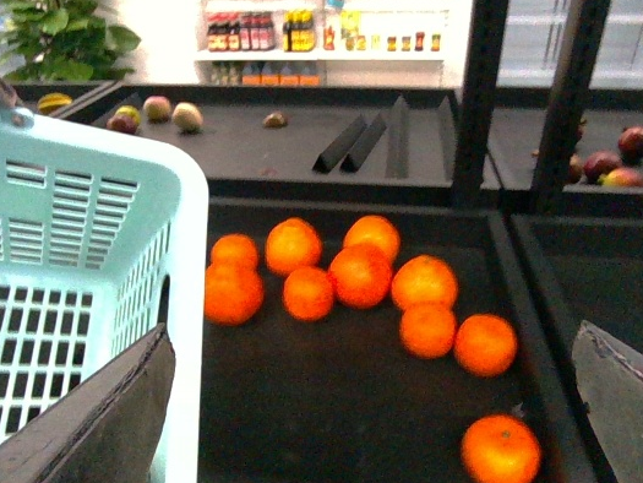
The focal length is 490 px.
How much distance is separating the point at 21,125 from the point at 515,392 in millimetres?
601

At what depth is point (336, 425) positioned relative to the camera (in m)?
0.60

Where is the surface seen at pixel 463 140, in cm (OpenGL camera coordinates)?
(24.1, 17.2, -82.1)

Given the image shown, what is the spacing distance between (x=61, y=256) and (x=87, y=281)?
39 mm

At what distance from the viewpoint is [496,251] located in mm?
790

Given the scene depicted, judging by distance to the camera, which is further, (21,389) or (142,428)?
(21,389)

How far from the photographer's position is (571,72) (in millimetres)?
734

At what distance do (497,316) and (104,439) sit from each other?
73.0 centimetres

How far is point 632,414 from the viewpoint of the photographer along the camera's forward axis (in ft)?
0.27

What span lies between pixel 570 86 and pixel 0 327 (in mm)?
803

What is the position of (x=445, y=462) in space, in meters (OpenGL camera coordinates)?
(0.140, -0.249, -0.554)

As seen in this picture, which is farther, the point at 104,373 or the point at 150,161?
the point at 150,161

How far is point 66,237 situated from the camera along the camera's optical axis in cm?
38.8

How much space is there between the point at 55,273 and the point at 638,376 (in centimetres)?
44.7

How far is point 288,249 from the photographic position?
79.7 centimetres

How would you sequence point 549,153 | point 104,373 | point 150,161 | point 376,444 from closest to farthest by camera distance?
point 104,373, point 150,161, point 376,444, point 549,153

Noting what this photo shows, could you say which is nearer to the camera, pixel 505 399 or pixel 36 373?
pixel 36 373

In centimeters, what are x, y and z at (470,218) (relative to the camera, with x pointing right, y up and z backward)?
(26.1, 4.0, -85.0)

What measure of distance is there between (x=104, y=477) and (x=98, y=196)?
0.995 feet

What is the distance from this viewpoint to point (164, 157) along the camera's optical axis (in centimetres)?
32.2

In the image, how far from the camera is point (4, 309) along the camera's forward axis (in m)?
0.42

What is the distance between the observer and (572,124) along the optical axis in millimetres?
776

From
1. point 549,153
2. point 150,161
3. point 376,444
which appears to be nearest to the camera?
point 150,161
